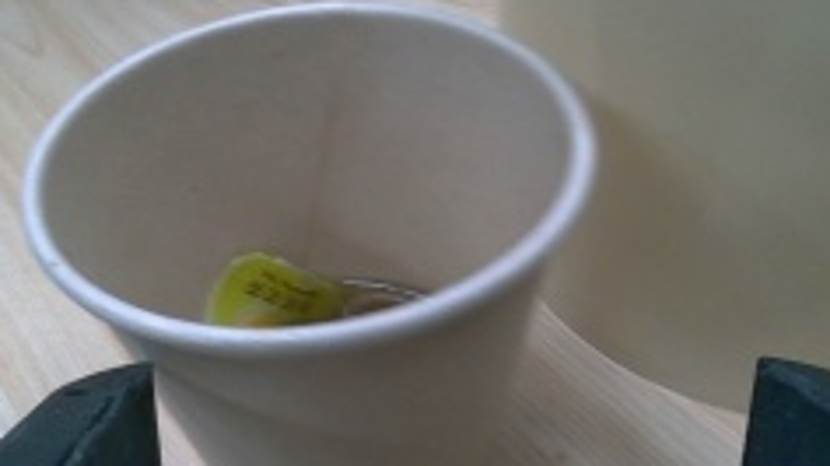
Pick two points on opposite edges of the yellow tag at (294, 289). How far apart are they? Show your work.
Physical span ≈ 2.5 cm
Edge pixels: (215, 289), (341, 289)
Span in the image = 341 − 215 = 126 px
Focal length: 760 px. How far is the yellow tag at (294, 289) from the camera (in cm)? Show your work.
Distance from the camera = focal length × physical span ÷ span in the image = 760 × 2.5 ÷ 126 = 15.1 cm
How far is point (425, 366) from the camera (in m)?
0.092
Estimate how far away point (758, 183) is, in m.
0.123
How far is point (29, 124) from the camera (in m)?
0.255
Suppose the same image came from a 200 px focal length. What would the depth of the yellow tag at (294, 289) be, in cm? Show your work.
Distance from the camera = focal length × physical span ÷ span in the image = 200 × 2.5 ÷ 126 = 4.0 cm
